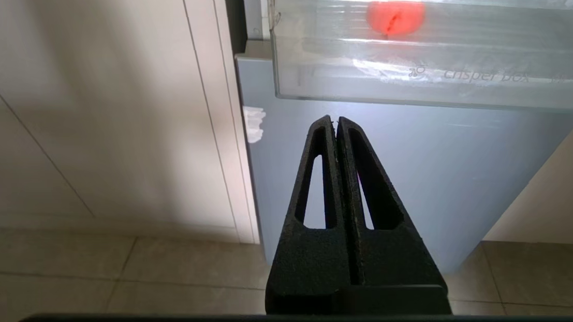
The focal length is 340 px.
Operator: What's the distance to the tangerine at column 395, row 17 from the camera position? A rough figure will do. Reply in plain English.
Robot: It's about 32cm away.
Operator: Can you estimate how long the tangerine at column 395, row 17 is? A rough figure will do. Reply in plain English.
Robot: Approximately 6cm.
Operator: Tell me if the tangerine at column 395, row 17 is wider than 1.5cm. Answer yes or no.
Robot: yes
